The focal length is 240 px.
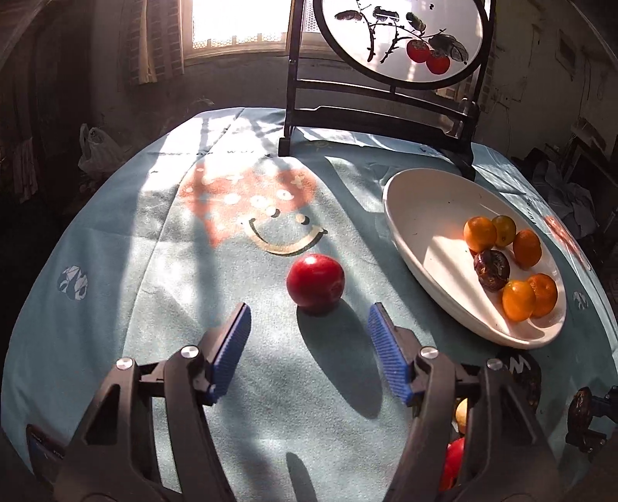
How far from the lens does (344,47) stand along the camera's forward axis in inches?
11.46

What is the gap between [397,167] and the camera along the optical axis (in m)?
0.320

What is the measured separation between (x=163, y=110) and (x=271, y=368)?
120.1 centimetres

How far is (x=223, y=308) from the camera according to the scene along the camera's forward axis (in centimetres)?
15.5

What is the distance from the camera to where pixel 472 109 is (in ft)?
1.053

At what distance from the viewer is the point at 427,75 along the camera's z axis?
289 millimetres

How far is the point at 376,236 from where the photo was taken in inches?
8.56

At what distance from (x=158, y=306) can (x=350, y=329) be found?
0.140 m

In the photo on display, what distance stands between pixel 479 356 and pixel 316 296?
141mm

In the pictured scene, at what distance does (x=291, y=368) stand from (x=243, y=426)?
0.048m

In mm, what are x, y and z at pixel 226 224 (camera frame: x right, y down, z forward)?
(-76, -19, 210)

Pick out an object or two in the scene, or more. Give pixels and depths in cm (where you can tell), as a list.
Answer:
- dark stand (379, 120): 36.5 cm
- red fruit (316, 284): 14.9 cm
- white oval plate (398, 216)

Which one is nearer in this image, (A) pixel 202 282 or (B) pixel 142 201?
(A) pixel 202 282

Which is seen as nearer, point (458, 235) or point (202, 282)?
point (202, 282)

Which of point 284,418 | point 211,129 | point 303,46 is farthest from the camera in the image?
point 303,46

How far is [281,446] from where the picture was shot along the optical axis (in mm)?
97

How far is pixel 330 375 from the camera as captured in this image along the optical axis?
131 mm

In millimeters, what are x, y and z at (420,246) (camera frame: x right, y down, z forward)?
(106, 2, 208)
